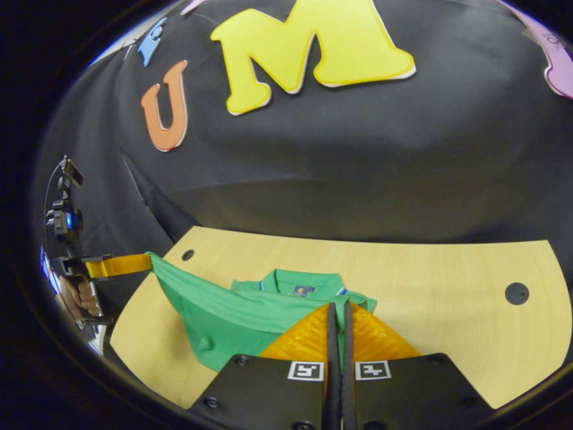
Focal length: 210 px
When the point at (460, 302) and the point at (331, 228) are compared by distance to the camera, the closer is the point at (460, 302).
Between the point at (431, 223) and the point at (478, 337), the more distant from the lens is the point at (431, 223).
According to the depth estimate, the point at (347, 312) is 11.6 cm from the camera.
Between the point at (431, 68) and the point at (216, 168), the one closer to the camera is the point at (431, 68).
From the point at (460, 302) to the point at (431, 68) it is 40.3 cm.
